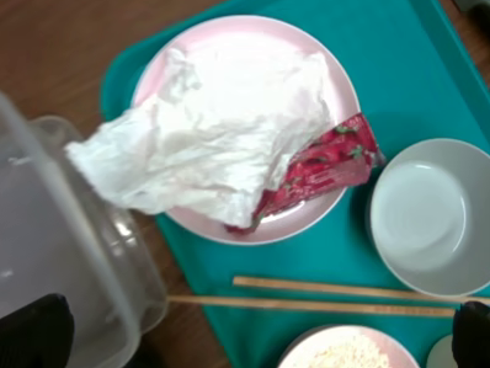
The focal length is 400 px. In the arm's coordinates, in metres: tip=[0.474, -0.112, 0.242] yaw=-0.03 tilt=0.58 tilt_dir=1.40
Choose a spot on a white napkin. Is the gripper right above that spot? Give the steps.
White napkin: pixel (196, 149)
Going straight down, the gripper lands at: (236, 248)
Error right in the picture ≈ -0.034 m
Error up in the picture ≈ 0.081 m
Picture right, in the arm's axes = (cos(yaw), sin(yaw)) = (cos(-0.03), sin(-0.03)) = (1.000, -0.030)
Picture up, in the arm's axes = (-sin(yaw), cos(yaw)) = (0.030, 1.000)
Move = error right × picture right + error up × picture up = -0.034 × (1.000, -0.030) + 0.081 × (0.030, 1.000) = (-0.032, 0.082) m
Goal = tip + move = (0.474, -0.112) + (-0.032, 0.082) = (0.442, -0.030) m
Length of the move = √((-0.032)² + 0.082²) = 0.088 m
Lined up (within 0.02 m)? 0.088 ≥ 0.02, so no
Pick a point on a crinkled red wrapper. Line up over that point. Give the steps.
Crinkled red wrapper: pixel (335, 161)
Going straight down, the gripper lands at: (236, 248)
Error right in the picture ≈ 0.071 m
Error up in the picture ≈ 0.067 m
Picture right, in the arm's axes = (cos(yaw), sin(yaw)) = (cos(-0.03), sin(-0.03)) = (1.000, -0.030)
Picture up, in the arm's axes = (-sin(yaw), cos(yaw)) = (0.030, 1.000)
Move = error right × picture right + error up × picture up = 0.071 × (1.000, -0.030) + 0.067 × (0.030, 1.000) = (0.073, 0.065) m
Goal = tip + move = (0.474, -0.112) + (0.073, 0.065) = (0.547, -0.047) m
Length of the move = √(0.073² + 0.065²) = 0.098 m
Already lined up (within 0.02 m)? 0.098 ≥ 0.02, so no
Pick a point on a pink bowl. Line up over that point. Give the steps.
Pink bowl: pixel (270, 32)
Going straight down, the gripper lands at: (236, 248)
Error right in the picture ≈ 0.024 m
Error up in the picture ≈ 0.178 m
Picture right, in the arm's axes = (cos(yaw), sin(yaw)) = (cos(-0.03), sin(-0.03)) = (1.000, -0.030)
Picture up, in the arm's axes = (-sin(yaw), cos(yaw)) = (0.030, 1.000)
Move = error right × picture right + error up × picture up = 0.024 × (1.000, -0.030) + 0.178 × (0.030, 1.000) = (0.029, 0.177) m
Goal = tip + move = (0.474, -0.112) + (0.029, 0.177) = (0.503, 0.065) m
Length of the move = √(0.029² + 0.177²) = 0.179 m
Already lined up (within 0.02 m)? 0.179 ≥ 0.02, so no
